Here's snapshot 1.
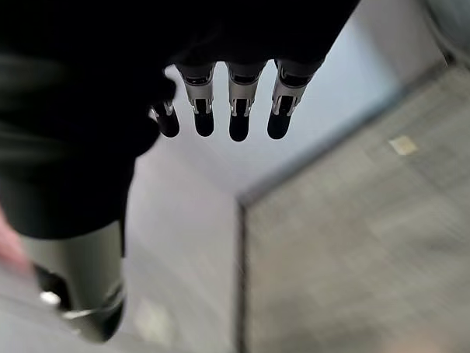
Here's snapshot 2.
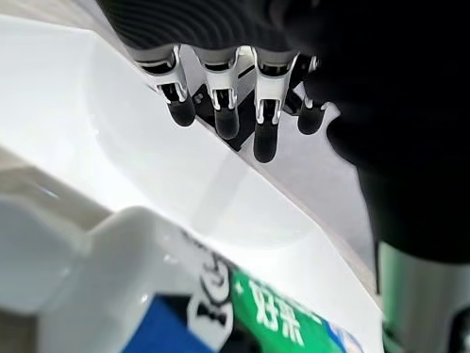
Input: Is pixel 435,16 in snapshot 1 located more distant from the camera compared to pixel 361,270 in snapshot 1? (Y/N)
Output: Y
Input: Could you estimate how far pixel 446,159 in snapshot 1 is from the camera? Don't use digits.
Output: Twenty-eight inches
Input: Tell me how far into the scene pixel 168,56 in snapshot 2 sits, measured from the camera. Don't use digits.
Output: Five inches
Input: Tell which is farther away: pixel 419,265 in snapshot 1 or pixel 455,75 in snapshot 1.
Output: Pixel 455,75 in snapshot 1
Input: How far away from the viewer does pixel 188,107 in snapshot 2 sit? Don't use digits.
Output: Seven inches
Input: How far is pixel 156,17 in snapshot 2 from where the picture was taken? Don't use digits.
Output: Three inches
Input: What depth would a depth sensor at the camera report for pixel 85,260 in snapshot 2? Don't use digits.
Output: Three inches
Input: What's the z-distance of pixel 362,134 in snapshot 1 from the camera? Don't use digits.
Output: Forty-one inches
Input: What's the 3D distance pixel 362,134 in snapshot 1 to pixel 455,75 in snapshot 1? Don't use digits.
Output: Thirteen inches
